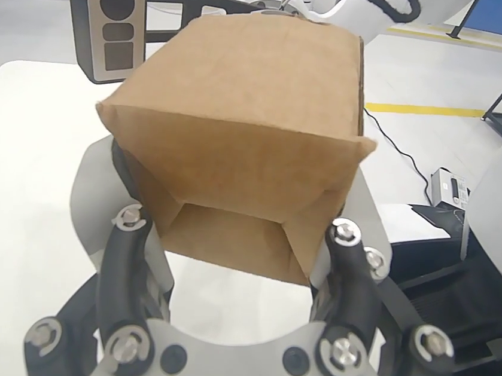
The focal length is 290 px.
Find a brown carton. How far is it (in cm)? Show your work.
Pixel: (237, 128)
Opposite edges: (103, 102), (358, 165)
Span in the image = sqrt((358 - 103)^2 + (165 - 102)^2) = 263 px
Physical span: about 7.6 cm
Distance from the camera = focal length * physical span / span in the image = 290 * 7.6 / 263 = 8.4 cm
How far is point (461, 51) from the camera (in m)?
3.02
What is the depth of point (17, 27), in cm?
190.8
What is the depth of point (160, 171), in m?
0.10
